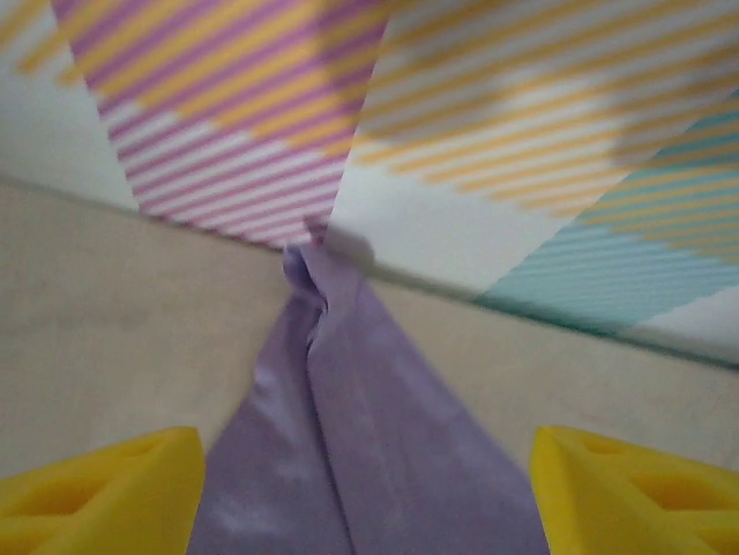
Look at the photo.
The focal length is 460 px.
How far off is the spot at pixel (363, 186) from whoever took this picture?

Approximately 16.9cm

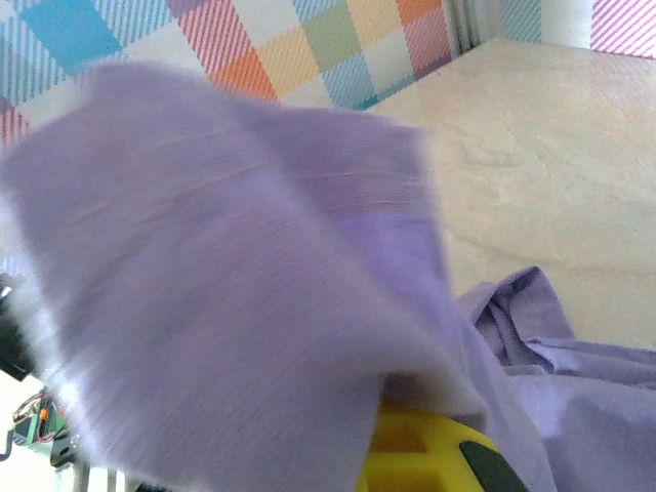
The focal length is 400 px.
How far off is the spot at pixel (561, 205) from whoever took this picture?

Approximately 38.7cm

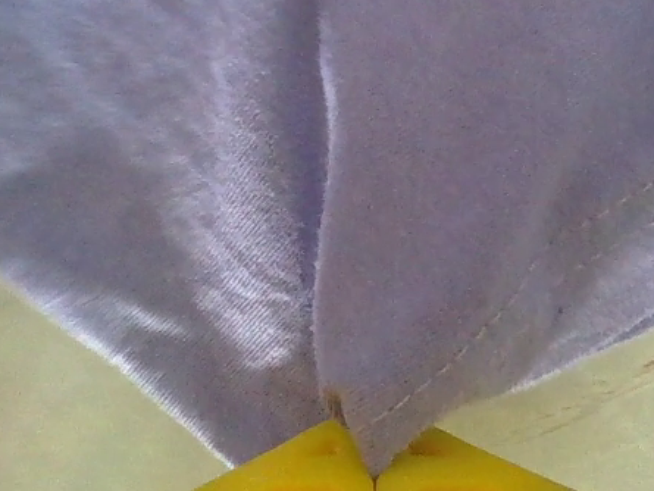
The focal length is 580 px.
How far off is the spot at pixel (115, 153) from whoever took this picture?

Approximately 9.6cm

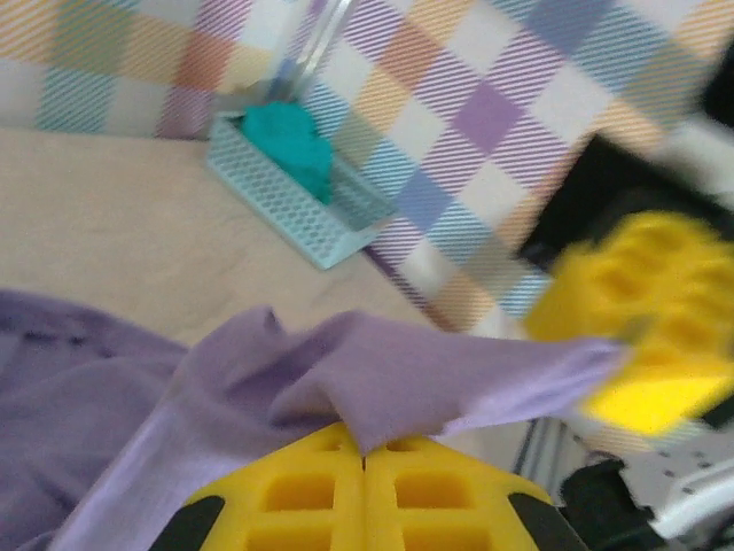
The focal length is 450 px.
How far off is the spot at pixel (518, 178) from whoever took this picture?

Approximately 72.4cm

